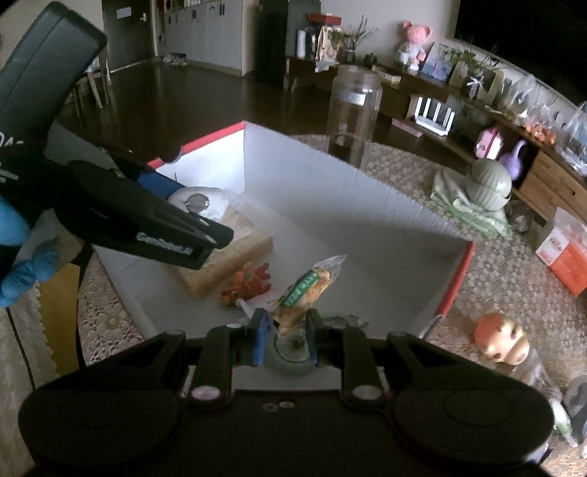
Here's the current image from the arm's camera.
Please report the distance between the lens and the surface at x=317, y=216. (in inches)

Somewhere near 11.9 inches.

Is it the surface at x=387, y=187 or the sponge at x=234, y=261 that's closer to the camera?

The surface at x=387, y=187.

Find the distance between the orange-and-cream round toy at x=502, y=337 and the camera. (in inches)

Roughly 7.8 inches from the viewpoint.

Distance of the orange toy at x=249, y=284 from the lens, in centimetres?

Somewhere near 25.7 centimetres.

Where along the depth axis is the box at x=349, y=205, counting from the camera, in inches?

About 10.4 inches from the camera.

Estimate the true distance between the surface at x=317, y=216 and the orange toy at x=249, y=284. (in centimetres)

roughly 10.9 centimetres

